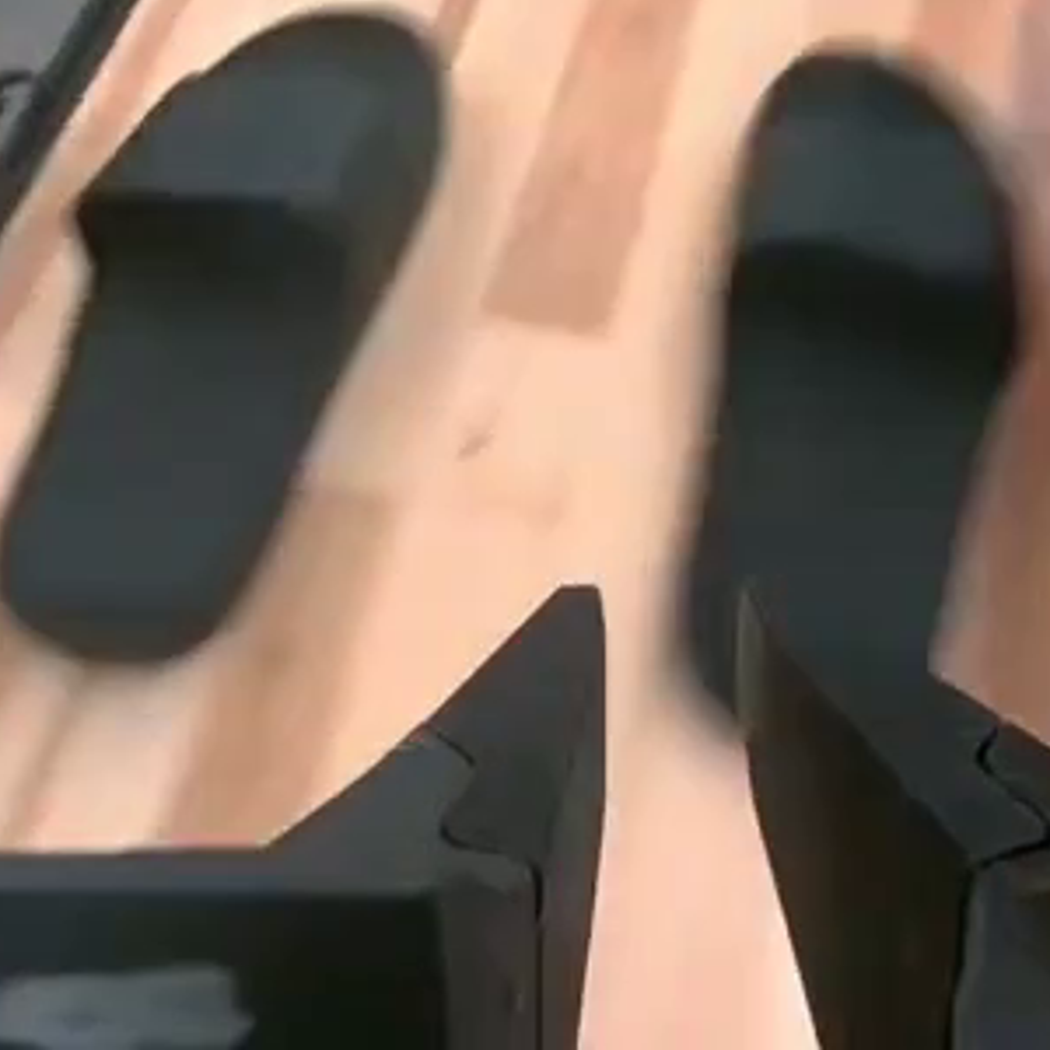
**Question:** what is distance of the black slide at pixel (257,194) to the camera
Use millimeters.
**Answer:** I'd estimate 350 mm.

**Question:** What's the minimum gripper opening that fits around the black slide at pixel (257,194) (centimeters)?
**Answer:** Close to 8.9 cm.

